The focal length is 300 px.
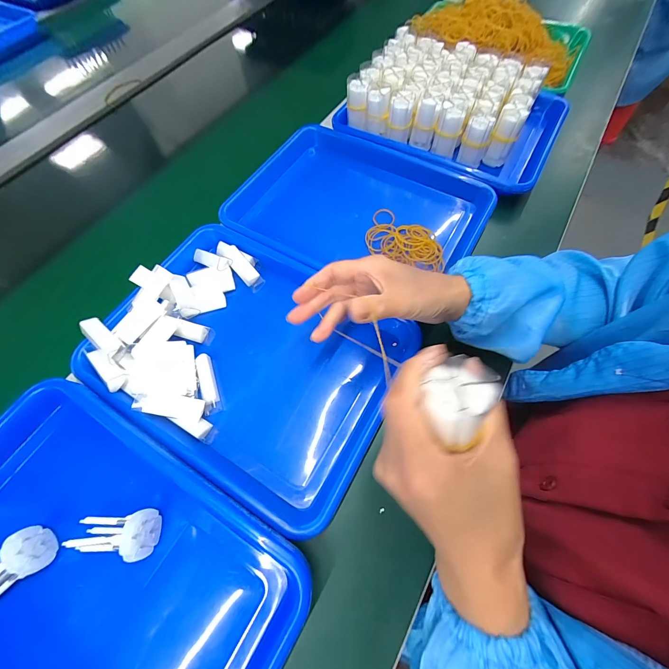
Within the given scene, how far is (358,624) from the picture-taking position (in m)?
0.25

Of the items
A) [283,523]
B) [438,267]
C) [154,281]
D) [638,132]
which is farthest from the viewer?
[638,132]

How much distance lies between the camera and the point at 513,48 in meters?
0.54

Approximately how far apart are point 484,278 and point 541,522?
0.637 ft

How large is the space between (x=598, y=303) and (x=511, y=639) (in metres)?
0.28

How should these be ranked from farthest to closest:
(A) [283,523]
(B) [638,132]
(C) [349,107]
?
1. (B) [638,132]
2. (C) [349,107]
3. (A) [283,523]

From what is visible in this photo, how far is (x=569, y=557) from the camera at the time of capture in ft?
0.62

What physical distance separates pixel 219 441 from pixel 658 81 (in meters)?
2.02

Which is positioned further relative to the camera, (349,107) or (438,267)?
(349,107)

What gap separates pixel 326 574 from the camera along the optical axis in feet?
0.88

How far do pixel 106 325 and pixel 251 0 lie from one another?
1060 mm

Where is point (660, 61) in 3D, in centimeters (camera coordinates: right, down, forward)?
(118.7, -99.3, 109.1)

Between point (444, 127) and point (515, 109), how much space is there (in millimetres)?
96

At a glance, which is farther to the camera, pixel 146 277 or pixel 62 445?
pixel 146 277

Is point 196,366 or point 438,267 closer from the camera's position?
point 196,366

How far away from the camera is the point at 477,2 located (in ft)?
1.83

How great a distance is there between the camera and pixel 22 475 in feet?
0.95

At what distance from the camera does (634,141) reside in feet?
4.64

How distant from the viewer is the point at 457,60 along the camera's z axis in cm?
47.4

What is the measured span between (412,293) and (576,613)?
0.23m

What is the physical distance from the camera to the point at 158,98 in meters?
1.55

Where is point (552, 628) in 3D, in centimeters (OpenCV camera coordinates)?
(12.9, 17.4, 17.7)

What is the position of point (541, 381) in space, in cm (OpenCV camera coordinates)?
(19.4, 4.4, 28.1)
